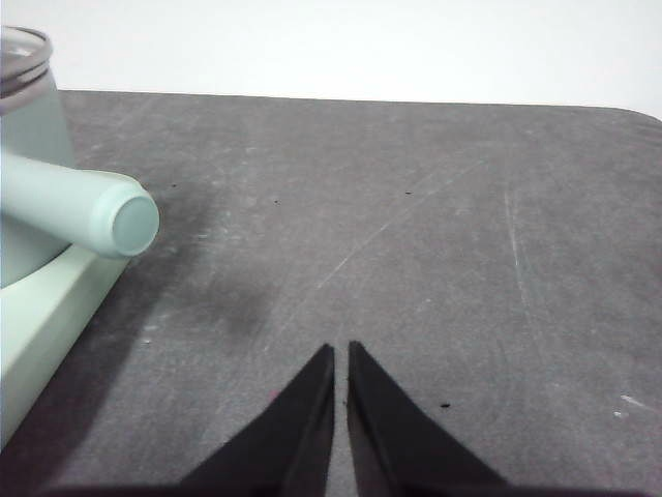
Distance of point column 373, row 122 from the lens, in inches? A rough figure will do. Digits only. 24
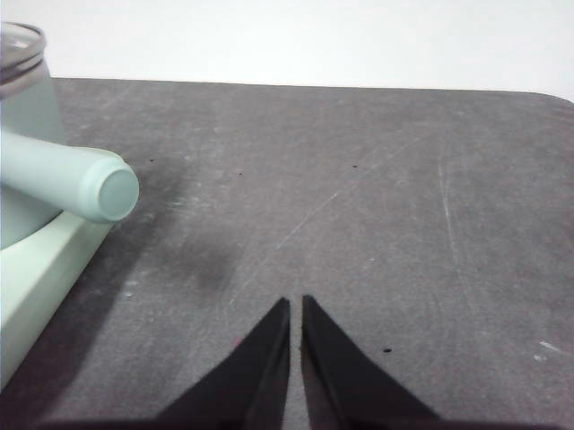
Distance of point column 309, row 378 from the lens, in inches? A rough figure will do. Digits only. 4
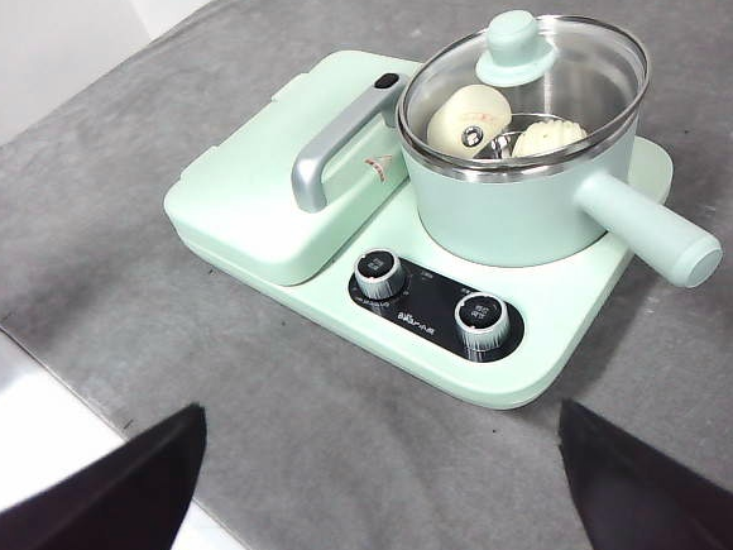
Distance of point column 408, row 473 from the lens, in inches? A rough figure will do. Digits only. 15
